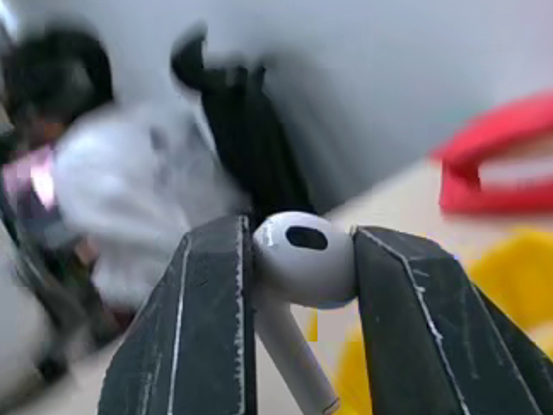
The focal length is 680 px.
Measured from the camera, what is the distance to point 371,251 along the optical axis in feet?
0.303

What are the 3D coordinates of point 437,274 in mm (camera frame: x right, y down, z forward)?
(18, 7, 75)

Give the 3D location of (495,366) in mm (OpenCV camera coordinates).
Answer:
(21, 15, 65)

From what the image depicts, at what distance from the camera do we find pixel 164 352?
6.5 cm

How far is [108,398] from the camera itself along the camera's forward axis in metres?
0.062

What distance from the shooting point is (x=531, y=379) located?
0.065 meters

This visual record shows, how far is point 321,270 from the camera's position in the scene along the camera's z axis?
0.099 m

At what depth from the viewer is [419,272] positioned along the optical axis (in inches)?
2.96

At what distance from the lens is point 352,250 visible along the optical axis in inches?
3.99

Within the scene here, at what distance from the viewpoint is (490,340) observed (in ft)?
0.221

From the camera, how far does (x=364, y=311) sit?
0.094 meters

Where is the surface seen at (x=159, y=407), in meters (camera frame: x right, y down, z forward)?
(-0.010, 0.018, 0.059)
